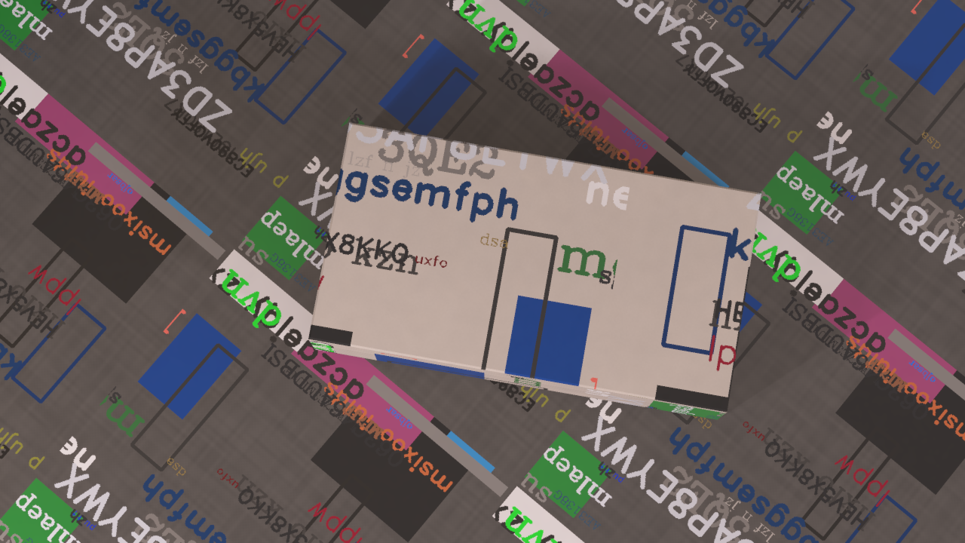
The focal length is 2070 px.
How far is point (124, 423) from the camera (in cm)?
87.3
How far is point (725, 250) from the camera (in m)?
0.847
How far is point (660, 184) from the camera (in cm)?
85.1
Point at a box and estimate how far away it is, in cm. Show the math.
Pixel: (535, 271)
Endpoints: (328, 235), (743, 307)
Size in the image = √((743 - 328)² + (307 - 235)²) = 421 px
Physical size ≈ 17.2 cm
Depth = focal length × physical size / size in the image = 2070 × 17.2 / 421 = 84.6 cm
